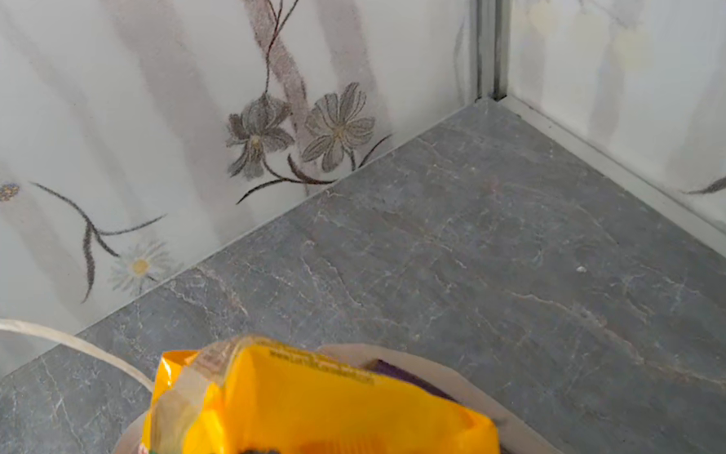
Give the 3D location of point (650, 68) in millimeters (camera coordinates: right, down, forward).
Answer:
(246, -137, 570)

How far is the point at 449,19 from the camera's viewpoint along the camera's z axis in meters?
0.649

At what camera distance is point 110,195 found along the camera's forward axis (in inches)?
21.16

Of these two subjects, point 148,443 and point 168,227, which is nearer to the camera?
point 148,443

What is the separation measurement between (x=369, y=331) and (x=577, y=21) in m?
0.350

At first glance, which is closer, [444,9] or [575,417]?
[575,417]

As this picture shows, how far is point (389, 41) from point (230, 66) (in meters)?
0.186

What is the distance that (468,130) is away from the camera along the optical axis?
0.695 meters

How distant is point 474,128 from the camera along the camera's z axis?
0.697 meters

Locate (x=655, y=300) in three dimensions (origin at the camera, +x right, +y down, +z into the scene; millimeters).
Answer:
(231, 53, 547)

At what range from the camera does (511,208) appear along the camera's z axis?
0.619 m

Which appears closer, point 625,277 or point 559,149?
point 625,277

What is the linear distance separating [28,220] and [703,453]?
0.585 m

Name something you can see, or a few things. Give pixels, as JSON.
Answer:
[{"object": "white cord handle", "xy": [21, 372]}]

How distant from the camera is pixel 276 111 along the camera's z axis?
592 millimetres

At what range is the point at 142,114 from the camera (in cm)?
50.6

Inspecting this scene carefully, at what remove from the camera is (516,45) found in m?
0.680

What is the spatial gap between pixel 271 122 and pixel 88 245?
0.239 metres
